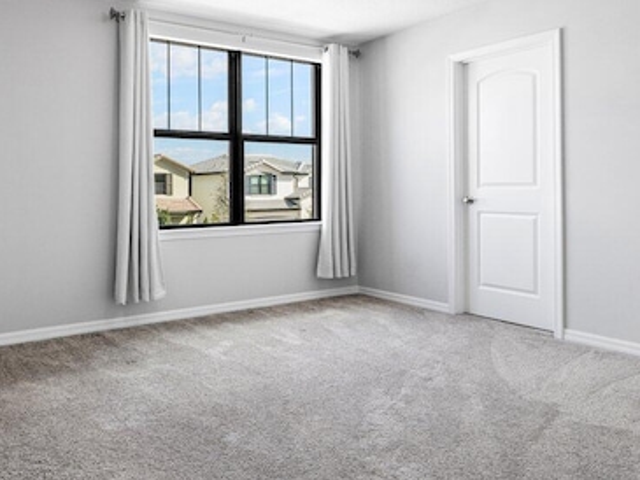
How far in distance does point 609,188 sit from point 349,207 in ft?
7.18

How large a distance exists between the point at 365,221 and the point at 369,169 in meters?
0.49

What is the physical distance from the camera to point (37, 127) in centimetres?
380

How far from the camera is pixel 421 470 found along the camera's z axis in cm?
219

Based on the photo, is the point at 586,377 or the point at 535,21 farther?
the point at 535,21

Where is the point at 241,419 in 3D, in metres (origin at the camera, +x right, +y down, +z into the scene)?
(-0.35, 0.78, 2.60)

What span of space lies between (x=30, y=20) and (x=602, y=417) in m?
3.98

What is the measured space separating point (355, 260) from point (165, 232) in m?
1.92

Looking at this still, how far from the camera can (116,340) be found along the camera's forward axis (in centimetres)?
389

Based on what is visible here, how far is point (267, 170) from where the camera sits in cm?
527

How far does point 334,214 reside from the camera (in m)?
5.38

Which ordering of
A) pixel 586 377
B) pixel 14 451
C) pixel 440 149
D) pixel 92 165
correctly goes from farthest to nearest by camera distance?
1. pixel 440 149
2. pixel 92 165
3. pixel 586 377
4. pixel 14 451

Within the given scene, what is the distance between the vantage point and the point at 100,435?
2.38m

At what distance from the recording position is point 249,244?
5.03 meters

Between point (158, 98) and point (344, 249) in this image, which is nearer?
point (158, 98)

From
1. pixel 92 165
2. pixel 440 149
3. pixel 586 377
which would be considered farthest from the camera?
pixel 440 149

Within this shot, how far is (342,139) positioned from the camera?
5.44 meters

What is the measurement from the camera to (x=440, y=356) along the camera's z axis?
12.1 ft

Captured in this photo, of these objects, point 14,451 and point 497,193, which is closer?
point 14,451

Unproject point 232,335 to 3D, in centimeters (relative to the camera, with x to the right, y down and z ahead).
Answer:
(-61, 66, 409)

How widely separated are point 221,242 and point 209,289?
1.31 ft

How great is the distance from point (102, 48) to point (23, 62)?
0.57 m

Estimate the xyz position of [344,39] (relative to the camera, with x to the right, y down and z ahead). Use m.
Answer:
(0.21, -1.83, 5.44)
